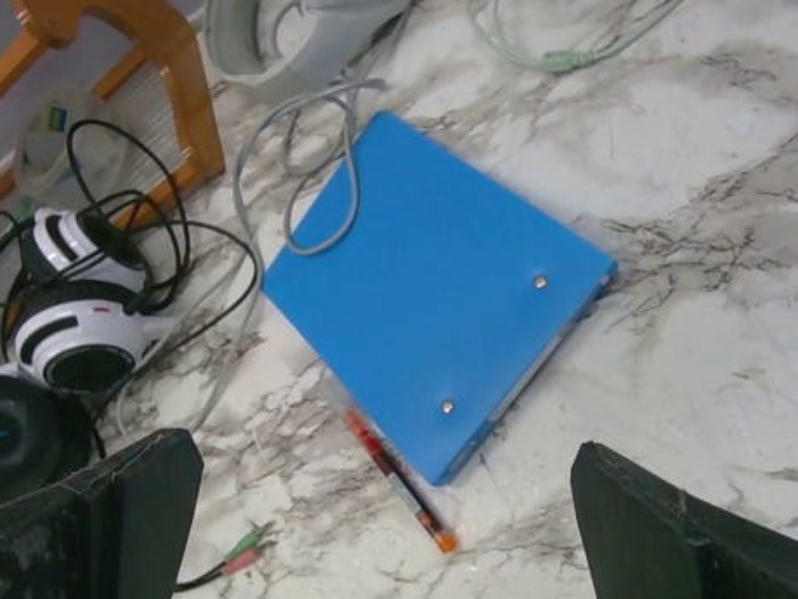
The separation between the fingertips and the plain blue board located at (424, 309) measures 280 millimeters.
